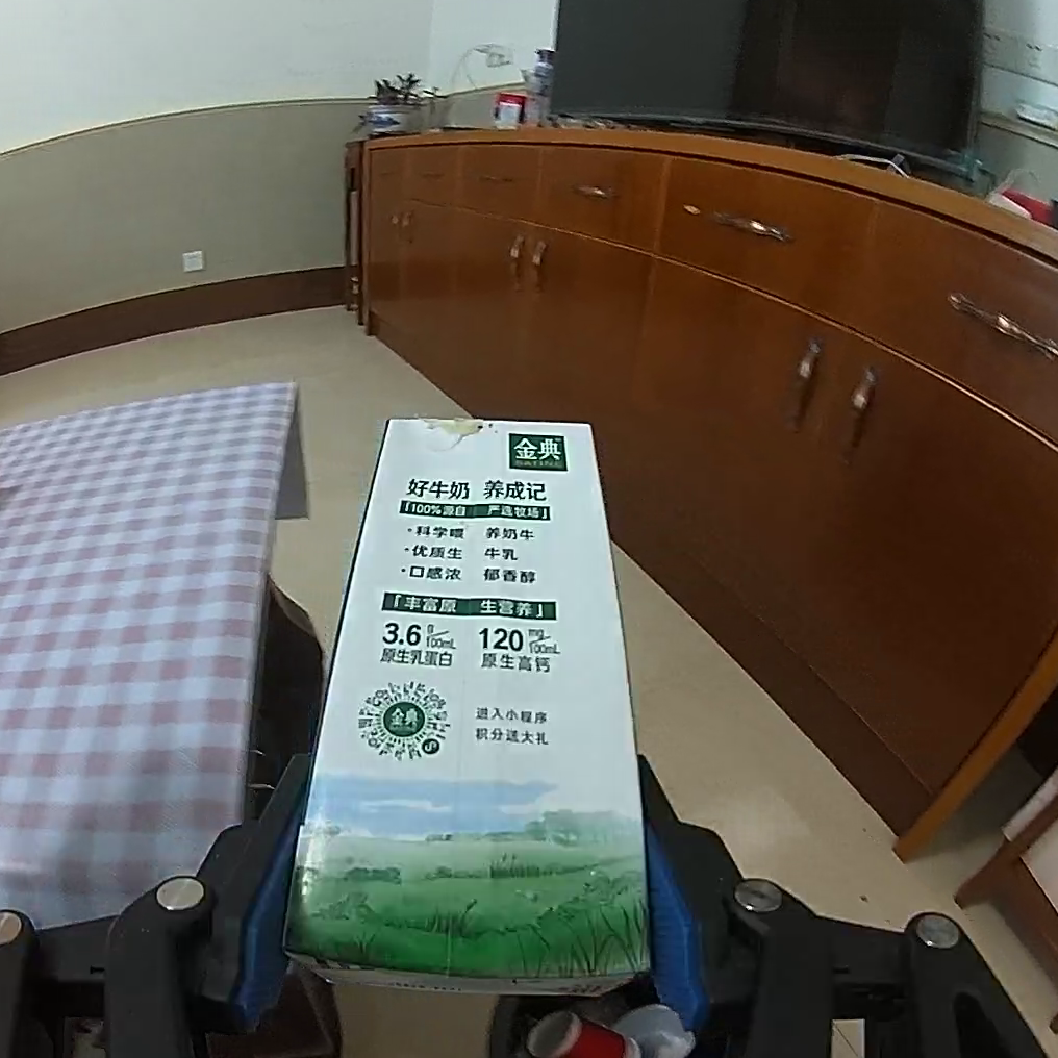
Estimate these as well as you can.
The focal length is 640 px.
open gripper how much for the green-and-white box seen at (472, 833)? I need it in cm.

Around 5.1 cm.

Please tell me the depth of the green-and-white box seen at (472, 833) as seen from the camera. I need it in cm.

Around 9.0 cm.

